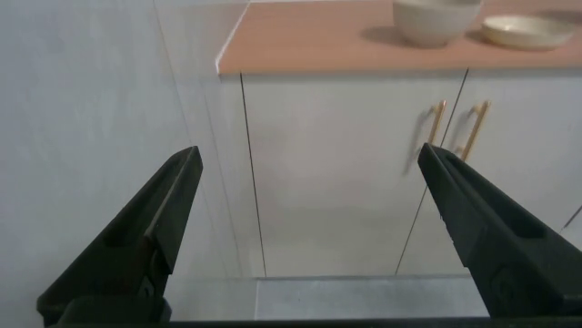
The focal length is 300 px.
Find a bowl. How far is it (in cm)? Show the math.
Pixel: (431, 21)
Edges: (395, 23), (469, 23)
Size in pixels = 469 - 395 = 74 px
Actual size ≈ 11.8 cm
Distance = focal length · actual size / size in pixels = 300 · 11.8 / 74 = 47.8 cm
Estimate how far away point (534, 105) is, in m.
0.556
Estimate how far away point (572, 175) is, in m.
0.670
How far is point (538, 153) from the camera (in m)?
0.629
